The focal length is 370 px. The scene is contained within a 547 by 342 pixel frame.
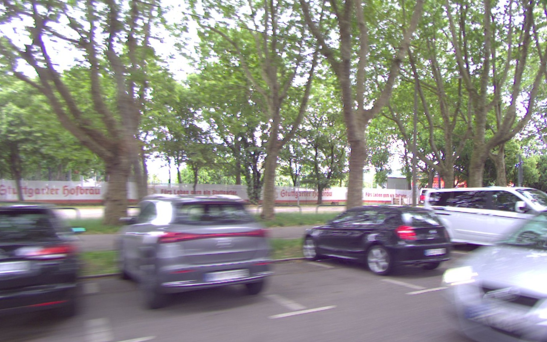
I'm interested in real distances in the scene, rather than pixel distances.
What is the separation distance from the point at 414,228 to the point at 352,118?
6111 millimetres

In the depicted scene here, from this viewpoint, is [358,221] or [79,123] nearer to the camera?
[358,221]

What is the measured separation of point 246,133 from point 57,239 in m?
38.1

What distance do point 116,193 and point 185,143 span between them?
23475mm

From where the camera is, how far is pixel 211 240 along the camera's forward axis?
16.8 ft

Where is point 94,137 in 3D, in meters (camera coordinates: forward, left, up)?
(15.85, 7.31, 1.30)

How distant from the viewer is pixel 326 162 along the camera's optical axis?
1798 inches

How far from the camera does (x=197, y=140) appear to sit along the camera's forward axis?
38100 mm

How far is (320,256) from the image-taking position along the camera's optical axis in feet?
31.2

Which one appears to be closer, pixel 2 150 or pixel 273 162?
pixel 273 162

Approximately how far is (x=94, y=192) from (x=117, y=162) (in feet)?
76.9

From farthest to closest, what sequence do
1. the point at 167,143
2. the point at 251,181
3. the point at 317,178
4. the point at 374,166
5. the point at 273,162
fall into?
the point at 374,166
the point at 317,178
the point at 251,181
the point at 167,143
the point at 273,162

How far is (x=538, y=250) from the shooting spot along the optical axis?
3.94 meters

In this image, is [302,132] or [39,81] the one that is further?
[302,132]

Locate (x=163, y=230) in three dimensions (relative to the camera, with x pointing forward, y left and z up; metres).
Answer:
(5.06, 1.46, -0.77)

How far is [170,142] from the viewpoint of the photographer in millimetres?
37679

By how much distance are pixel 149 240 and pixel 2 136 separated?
31.1 metres

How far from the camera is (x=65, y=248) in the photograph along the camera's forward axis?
452cm

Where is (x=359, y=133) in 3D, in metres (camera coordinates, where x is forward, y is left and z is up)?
(12.77, -2.99, 1.24)

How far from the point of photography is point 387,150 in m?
63.3

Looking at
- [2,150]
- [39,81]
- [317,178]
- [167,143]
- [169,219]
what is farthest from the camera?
[317,178]

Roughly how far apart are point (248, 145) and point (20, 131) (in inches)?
754

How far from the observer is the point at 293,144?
53.1 metres
